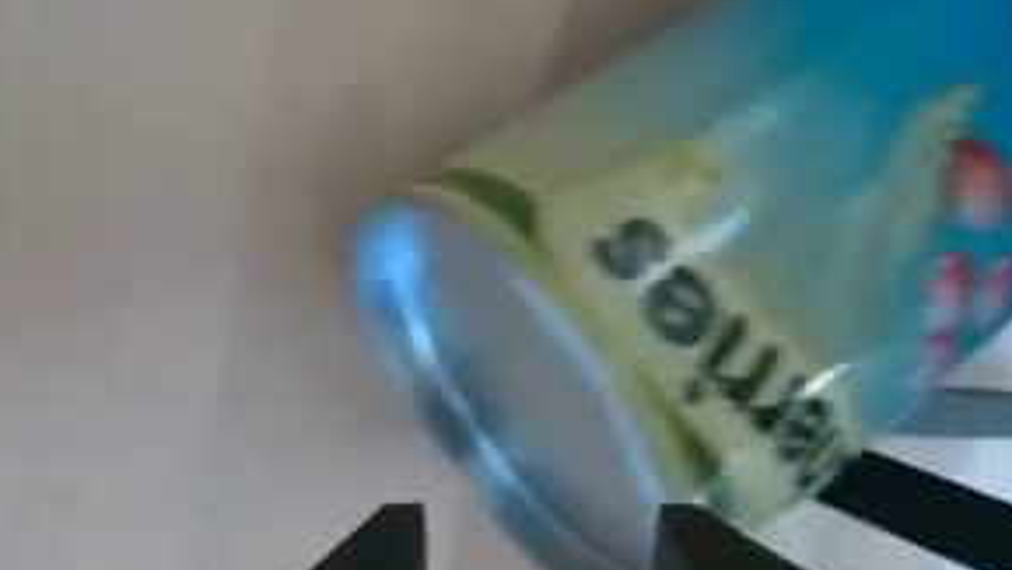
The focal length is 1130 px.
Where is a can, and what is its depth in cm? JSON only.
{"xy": [688, 278], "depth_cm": 11.9}
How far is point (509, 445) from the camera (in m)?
0.146
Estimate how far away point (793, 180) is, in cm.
12.5
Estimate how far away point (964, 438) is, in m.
0.260
